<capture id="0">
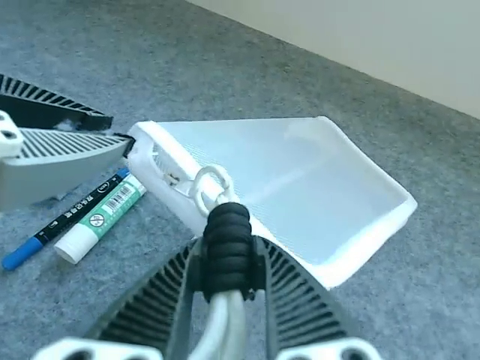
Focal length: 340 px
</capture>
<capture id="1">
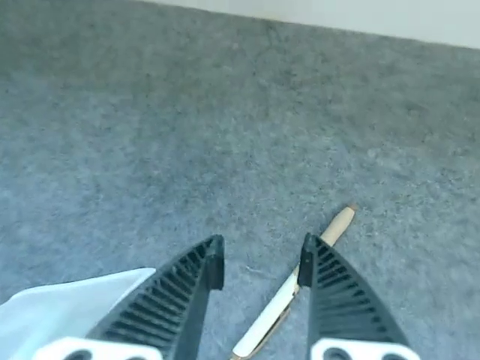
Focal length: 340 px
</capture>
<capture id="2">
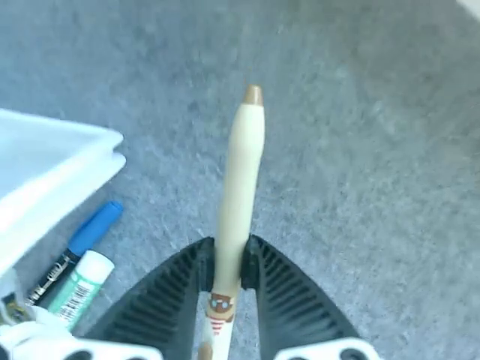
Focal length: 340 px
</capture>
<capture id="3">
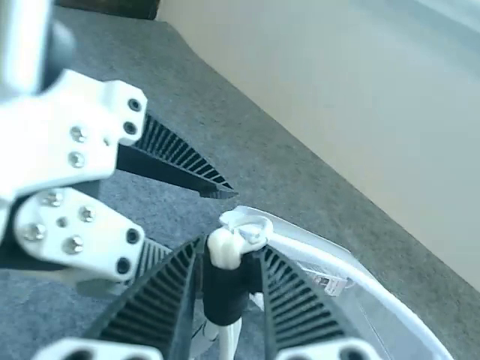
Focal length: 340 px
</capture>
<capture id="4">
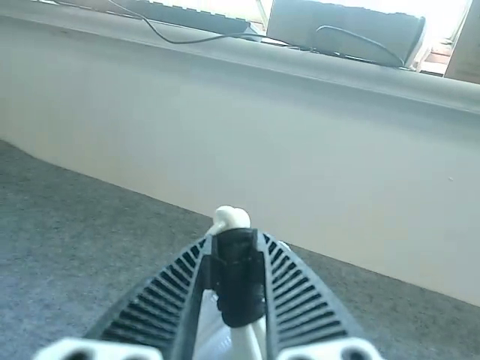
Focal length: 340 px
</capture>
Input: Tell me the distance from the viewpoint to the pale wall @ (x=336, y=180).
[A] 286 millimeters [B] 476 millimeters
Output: B
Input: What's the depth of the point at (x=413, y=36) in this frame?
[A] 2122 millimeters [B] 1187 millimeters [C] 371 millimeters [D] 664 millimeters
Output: C
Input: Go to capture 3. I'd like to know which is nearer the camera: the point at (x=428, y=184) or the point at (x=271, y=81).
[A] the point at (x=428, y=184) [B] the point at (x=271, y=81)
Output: A
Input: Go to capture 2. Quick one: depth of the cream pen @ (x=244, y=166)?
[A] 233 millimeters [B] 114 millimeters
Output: B
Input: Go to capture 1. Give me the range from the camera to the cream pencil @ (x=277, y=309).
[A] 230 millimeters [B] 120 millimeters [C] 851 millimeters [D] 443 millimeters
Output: A
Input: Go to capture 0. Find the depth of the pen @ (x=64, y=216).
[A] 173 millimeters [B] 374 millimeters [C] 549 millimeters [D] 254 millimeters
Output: D
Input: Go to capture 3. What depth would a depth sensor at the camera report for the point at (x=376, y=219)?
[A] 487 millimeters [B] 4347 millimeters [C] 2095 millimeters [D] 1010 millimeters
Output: A
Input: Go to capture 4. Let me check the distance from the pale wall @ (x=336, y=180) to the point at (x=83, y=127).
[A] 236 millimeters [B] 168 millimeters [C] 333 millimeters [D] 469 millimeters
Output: D
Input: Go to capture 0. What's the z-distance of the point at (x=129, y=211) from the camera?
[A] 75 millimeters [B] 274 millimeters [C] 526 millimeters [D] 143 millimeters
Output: B
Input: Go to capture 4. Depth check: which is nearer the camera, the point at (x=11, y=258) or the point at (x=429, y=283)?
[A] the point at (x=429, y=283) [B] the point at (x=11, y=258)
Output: B
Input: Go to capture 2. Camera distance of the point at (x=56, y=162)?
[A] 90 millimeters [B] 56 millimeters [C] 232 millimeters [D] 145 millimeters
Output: C
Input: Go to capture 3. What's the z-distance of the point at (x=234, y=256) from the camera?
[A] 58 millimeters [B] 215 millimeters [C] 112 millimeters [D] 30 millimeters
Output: C
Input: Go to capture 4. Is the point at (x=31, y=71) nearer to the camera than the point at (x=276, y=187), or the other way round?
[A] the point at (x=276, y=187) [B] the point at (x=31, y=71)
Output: A
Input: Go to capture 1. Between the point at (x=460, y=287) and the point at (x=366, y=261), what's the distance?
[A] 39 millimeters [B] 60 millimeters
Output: B
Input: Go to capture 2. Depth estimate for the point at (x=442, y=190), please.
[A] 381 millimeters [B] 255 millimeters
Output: B
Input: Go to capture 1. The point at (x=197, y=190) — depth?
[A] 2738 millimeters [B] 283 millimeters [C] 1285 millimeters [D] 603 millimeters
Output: B
